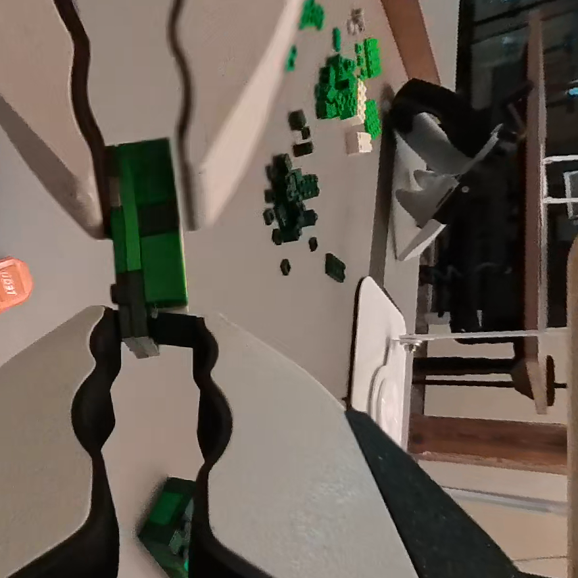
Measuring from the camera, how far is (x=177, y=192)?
0.417ft

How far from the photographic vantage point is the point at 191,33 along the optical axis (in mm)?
108

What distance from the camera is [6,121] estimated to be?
107 mm

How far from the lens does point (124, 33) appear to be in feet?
0.748

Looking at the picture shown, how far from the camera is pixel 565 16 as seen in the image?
16.205 feet

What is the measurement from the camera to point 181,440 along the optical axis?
24.2 cm

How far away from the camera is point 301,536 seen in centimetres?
7.0

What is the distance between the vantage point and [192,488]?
0.222m
